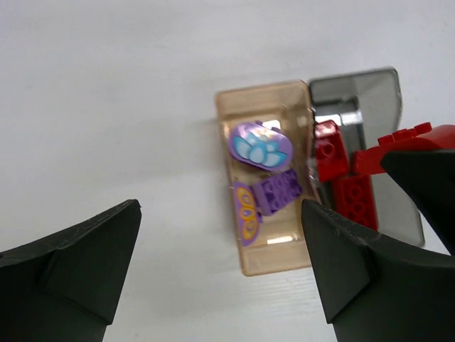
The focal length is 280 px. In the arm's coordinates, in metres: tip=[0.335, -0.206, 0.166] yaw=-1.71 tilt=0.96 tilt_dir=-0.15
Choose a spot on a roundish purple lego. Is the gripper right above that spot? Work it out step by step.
Roundish purple lego: pixel (263, 147)
Going straight down, the gripper lands at: (222, 199)
Error right in the picture ≈ 0.039 m
Error up in the picture ≈ 0.050 m
Picture right, in the arm's axes = (cos(yaw), sin(yaw)) = (cos(-1.71), sin(-1.71)) = (-0.139, -0.990)
Picture up, in the arm's axes = (-sin(yaw), cos(yaw)) = (0.990, -0.139)
Move = error right * picture right + error up * picture up = 0.039 * (-0.139, -0.990) + 0.050 * (0.990, -0.139) = (0.044, -0.046) m
New position = tip + move = (0.335, -0.206) + (0.044, -0.046) = (0.379, -0.252) m
Length of the move = sqrt(0.044^2 + (-0.046)^2) = 0.064 m
Lined up (within 0.02 m)? 0.064 >= 0.02, so no
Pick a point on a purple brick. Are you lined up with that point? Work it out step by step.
Purple brick: pixel (275, 192)
Going straight down, the gripper lands at: (222, 199)
Error right in the picture ≈ 0.049 m
Error up in the picture ≈ 0.008 m
Picture right, in the arm's axes = (cos(yaw), sin(yaw)) = (cos(-1.71), sin(-1.71)) = (-0.139, -0.990)
Picture up, in the arm's axes = (-sin(yaw), cos(yaw)) = (0.990, -0.139)
Move = error right * picture right + error up * picture up = 0.049 * (-0.139, -0.990) + 0.008 * (0.990, -0.139) = (0.001, -0.050) m
New position = tip + move = (0.335, -0.206) + (0.001, -0.050) = (0.336, -0.256) m
Length of the move = sqrt(0.001^2 + (-0.050)^2) = 0.050 m
Lined up (within 0.02 m)? 0.050 >= 0.02, so no
